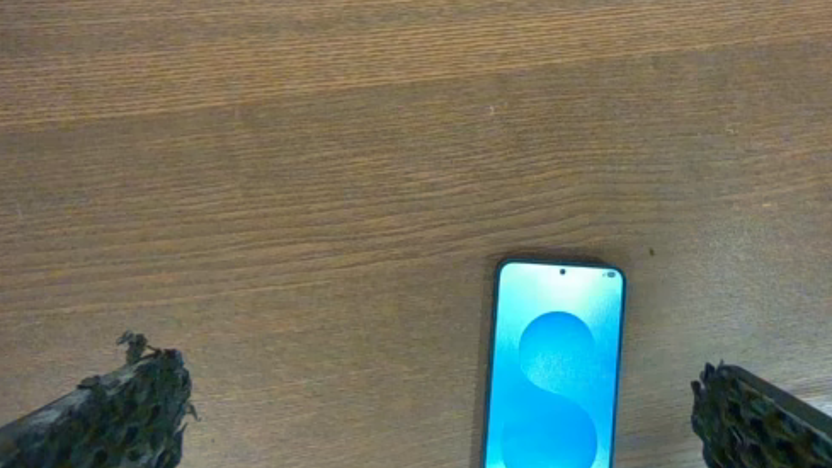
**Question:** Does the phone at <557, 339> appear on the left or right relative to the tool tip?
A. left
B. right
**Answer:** B. right

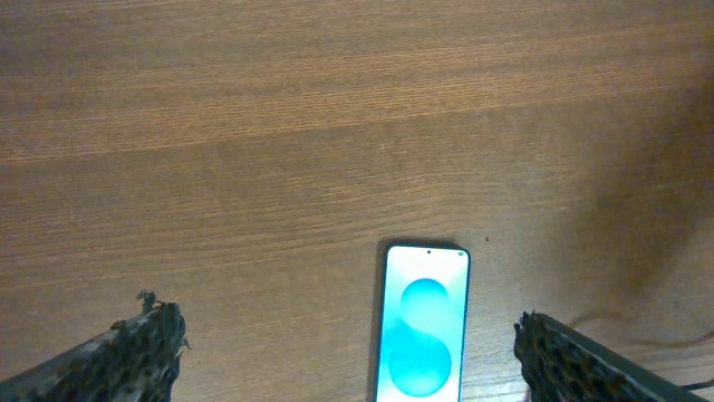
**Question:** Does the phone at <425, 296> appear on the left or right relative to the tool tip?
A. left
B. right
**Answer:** B. right

